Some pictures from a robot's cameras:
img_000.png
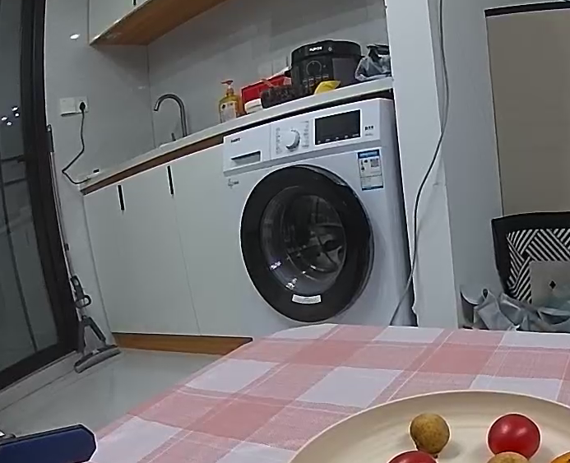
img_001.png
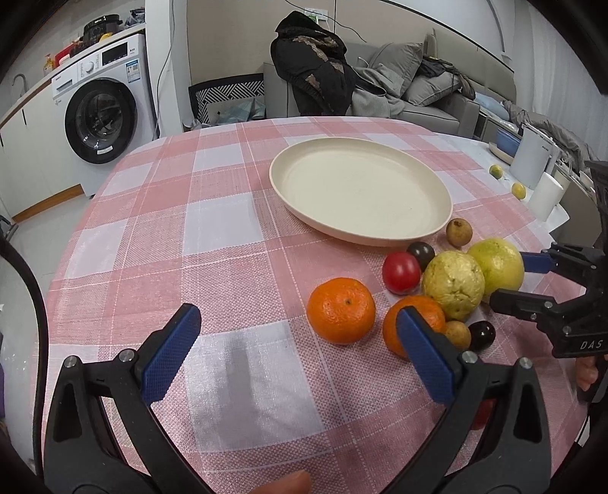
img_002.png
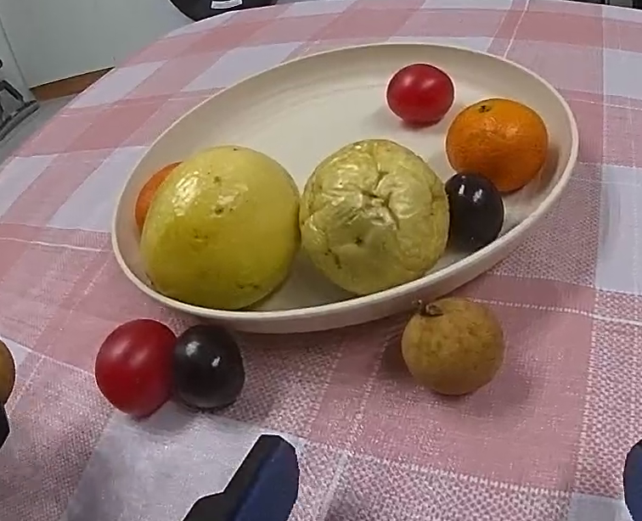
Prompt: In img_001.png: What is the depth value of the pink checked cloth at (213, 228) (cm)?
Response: 21 cm

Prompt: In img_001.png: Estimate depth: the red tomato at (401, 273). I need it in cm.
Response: 15 cm

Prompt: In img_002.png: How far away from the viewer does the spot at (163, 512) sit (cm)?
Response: 14 cm

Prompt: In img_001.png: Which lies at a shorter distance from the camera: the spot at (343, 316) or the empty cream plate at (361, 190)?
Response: the spot at (343, 316)

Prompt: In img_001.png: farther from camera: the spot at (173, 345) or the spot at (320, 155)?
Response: the spot at (320, 155)

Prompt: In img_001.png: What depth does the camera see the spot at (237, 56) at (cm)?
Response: 122 cm

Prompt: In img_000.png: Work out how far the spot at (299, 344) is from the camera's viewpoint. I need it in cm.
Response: 58 cm

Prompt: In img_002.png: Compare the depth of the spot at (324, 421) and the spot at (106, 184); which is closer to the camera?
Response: the spot at (324, 421)

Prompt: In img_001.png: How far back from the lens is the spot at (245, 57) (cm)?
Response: 124 cm

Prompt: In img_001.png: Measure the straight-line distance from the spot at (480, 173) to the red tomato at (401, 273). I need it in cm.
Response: 36 cm

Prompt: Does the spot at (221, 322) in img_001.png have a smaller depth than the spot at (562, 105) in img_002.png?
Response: yes

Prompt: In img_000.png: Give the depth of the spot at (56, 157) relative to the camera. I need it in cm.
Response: 243 cm

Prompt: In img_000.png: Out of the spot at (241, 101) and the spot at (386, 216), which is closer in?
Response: the spot at (386, 216)

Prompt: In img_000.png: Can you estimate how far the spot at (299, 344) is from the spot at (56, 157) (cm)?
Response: 229 cm

